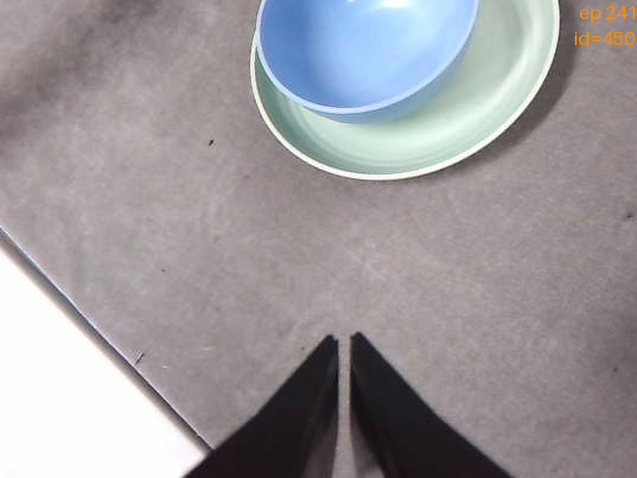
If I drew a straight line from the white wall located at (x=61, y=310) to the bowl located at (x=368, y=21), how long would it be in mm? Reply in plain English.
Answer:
Estimated: 297mm.
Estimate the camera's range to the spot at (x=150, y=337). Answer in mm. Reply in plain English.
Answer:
Depth: 366mm.
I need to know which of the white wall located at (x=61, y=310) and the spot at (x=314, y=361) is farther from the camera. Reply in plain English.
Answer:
The white wall located at (x=61, y=310), by depth.
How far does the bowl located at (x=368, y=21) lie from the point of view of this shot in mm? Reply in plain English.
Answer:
I'd say 366mm.
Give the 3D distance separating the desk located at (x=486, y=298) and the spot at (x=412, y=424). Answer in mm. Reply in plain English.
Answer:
236mm
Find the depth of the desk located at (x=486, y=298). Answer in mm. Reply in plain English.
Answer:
The depth is 304mm.
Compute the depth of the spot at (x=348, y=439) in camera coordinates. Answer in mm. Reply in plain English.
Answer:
Roughly 308mm from the viewpoint.
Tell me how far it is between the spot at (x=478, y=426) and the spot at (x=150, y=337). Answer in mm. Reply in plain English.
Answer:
It comes to 216mm.
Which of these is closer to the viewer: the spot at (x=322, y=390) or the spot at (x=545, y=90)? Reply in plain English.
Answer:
Looks like the spot at (x=322, y=390).
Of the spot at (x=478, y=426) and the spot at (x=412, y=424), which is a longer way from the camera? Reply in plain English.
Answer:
The farther one is the spot at (x=478, y=426).
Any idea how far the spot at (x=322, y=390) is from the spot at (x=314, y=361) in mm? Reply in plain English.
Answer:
I'd say 13mm.
